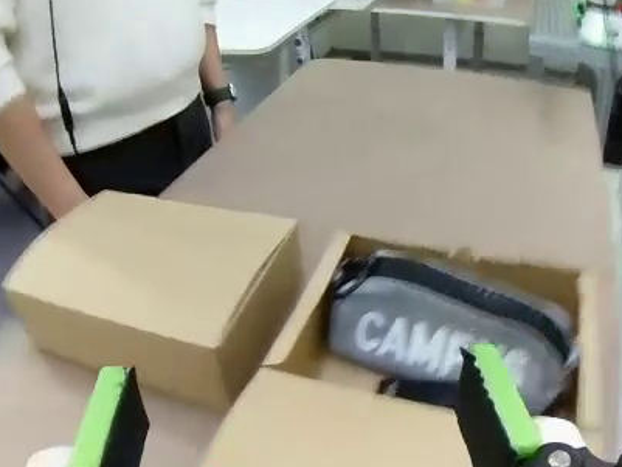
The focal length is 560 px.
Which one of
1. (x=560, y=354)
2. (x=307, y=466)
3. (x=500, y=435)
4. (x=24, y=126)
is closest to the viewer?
(x=500, y=435)

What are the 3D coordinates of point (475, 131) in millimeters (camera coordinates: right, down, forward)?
(263, -161, 860)

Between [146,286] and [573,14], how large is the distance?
2.098 metres

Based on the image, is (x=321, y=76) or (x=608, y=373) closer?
(x=608, y=373)

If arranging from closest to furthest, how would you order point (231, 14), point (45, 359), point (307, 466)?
1. point (307, 466)
2. point (45, 359)
3. point (231, 14)

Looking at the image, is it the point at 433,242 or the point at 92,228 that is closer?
the point at 92,228

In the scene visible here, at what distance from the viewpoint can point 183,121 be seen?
850 mm

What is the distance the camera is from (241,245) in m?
0.512

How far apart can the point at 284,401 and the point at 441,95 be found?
748mm

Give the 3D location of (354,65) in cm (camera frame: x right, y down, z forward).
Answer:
(9.2, -34.2, 111.8)

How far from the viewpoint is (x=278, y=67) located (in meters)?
1.516

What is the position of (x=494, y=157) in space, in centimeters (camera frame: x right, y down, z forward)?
(26.8, -11.0, 78.9)

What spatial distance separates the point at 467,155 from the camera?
80.0 cm

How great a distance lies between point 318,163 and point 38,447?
0.533m

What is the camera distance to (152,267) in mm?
490

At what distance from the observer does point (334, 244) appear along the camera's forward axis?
1.664 feet

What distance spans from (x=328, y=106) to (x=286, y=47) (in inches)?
23.53

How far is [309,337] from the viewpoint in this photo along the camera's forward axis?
1.489 feet

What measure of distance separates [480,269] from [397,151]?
0.354m

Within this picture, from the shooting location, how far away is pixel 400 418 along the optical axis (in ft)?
1.161

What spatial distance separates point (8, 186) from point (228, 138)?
1544mm

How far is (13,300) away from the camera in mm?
485
